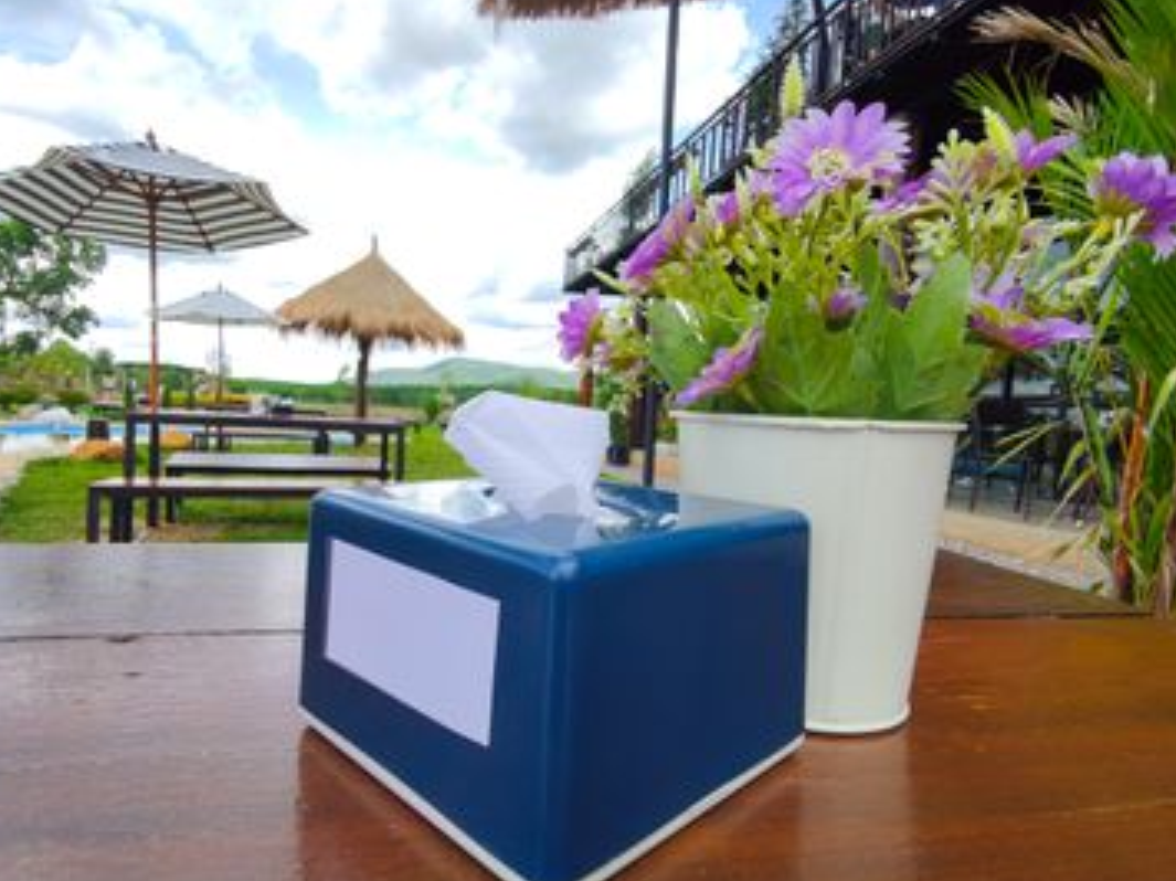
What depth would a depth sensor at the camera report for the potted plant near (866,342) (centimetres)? 41.9
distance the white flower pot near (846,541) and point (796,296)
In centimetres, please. 10.5
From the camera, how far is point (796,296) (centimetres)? 40.4
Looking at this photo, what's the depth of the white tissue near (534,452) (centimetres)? 38.0
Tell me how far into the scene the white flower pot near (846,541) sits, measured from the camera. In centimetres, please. 41.3
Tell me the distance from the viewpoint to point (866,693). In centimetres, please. 42.4
